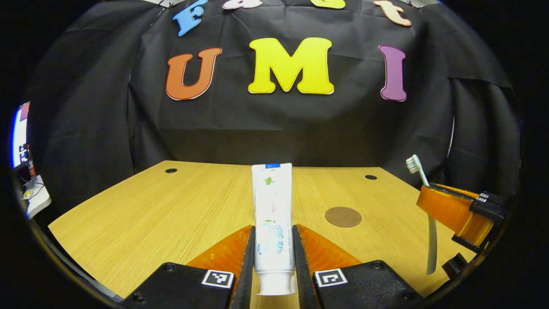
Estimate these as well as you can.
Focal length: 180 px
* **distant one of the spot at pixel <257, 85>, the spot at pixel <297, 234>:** The spot at pixel <257, 85>.
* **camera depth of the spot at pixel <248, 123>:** 66.1 centimeters.
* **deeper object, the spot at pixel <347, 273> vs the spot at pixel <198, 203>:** The spot at pixel <198, 203>.
